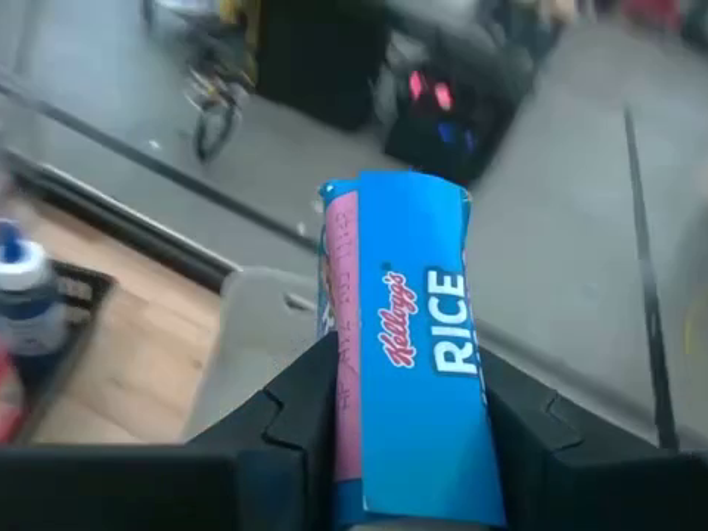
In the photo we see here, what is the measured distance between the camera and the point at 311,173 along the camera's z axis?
6.834 feet

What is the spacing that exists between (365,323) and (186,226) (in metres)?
1.661

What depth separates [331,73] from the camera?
2.293 metres

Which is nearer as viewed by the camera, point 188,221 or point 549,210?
point 188,221

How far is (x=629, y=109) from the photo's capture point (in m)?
3.993

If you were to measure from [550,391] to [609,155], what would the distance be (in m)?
3.639

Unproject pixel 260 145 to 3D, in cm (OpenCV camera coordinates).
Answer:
(-41.5, -53.3, 213.0)

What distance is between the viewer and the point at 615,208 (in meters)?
2.692

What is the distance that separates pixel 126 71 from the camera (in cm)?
226.8

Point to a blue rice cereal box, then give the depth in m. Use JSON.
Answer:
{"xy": [409, 354], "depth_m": 0.083}

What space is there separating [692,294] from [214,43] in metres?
2.779

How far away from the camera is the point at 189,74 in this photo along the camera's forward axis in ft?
7.905

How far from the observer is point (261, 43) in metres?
2.295

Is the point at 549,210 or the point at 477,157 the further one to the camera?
the point at 549,210

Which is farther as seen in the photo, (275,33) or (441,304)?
(275,33)

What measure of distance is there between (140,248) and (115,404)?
0.146 meters

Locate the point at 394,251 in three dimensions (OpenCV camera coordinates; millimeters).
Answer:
(8, -3, 95)

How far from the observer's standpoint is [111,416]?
311 millimetres
